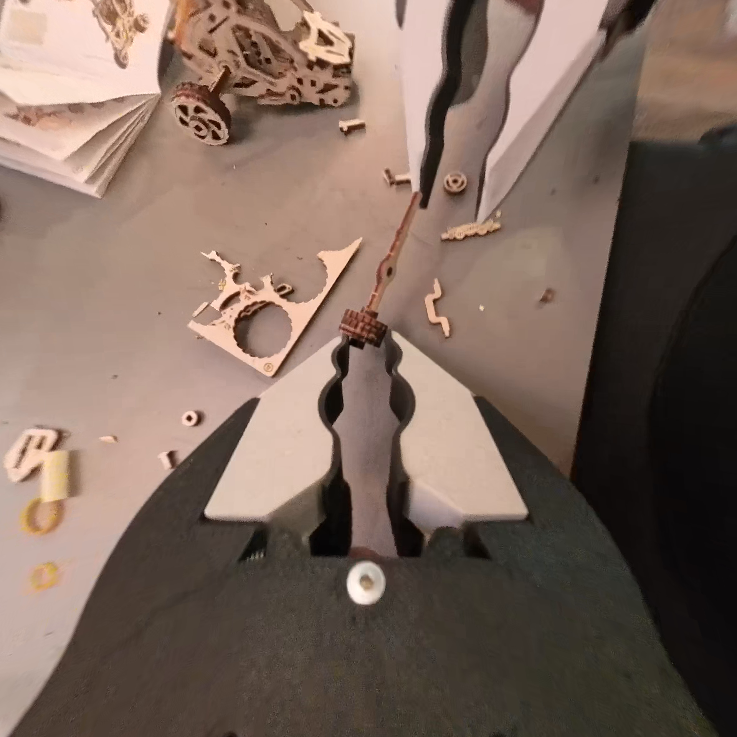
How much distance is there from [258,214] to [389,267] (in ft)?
0.342

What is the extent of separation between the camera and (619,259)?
6.44 inches

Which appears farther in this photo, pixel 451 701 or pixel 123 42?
pixel 123 42

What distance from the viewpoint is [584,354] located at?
155mm

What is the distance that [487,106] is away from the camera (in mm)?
190

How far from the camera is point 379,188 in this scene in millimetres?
188

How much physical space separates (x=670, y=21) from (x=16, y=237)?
1743mm

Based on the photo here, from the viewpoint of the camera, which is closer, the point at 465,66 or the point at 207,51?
the point at 465,66

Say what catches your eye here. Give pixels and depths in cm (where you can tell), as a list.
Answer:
- thin axle stick (392, 259): 14.6 cm
- dark wooden wheel (364, 328): 13.8 cm
- toothed strip (470, 230)
- small disc (454, 183): 18.0 cm
- cut-out wooden sheet (275, 315): 17.8 cm
- wooden model car (263, 52): 18.1 cm

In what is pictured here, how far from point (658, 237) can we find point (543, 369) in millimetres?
95

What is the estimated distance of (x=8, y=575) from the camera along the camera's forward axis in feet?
0.533

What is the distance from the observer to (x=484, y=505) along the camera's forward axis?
2.54 inches

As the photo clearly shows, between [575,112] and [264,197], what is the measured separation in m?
0.193

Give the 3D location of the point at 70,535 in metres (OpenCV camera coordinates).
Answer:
(-0.158, 0.088, 0.164)

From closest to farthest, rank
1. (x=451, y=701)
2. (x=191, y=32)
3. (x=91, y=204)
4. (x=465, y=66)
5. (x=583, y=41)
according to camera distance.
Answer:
1. (x=451, y=701)
2. (x=583, y=41)
3. (x=465, y=66)
4. (x=191, y=32)
5. (x=91, y=204)

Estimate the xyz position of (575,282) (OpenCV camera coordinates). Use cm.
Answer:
(10.9, -4.5, 16.3)

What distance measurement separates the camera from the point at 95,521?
164 mm

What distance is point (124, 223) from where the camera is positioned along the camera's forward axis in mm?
204
